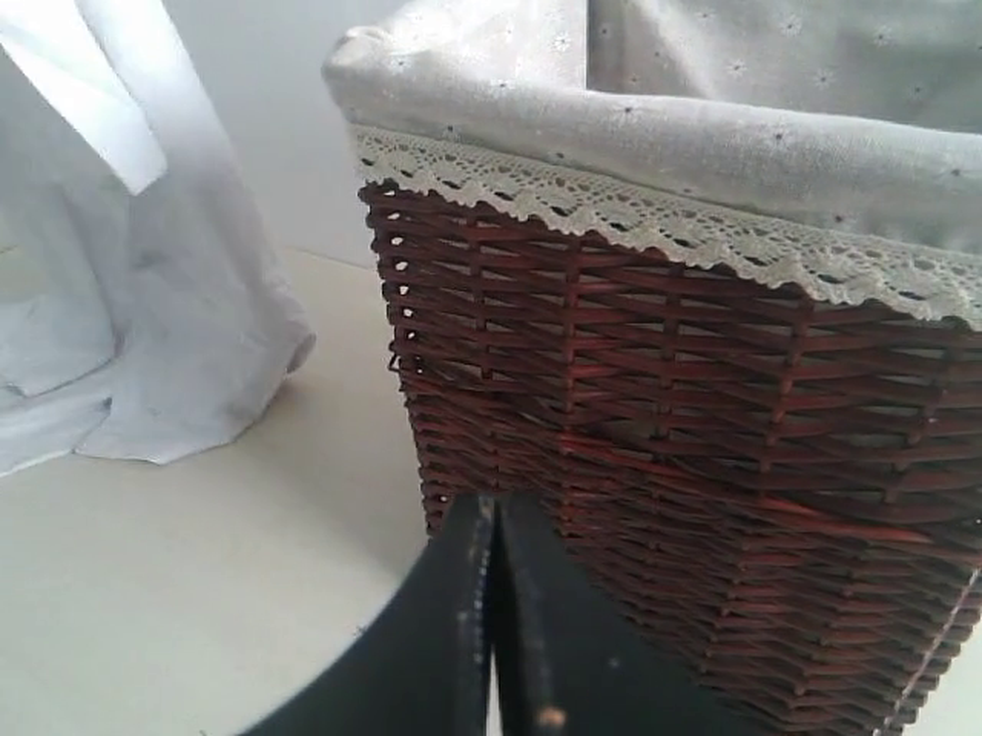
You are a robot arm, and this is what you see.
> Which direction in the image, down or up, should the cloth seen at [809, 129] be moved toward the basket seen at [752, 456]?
down
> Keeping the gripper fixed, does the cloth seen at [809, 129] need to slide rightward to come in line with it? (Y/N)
N
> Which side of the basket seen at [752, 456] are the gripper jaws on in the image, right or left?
left
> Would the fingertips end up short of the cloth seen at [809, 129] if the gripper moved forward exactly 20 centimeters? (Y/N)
N
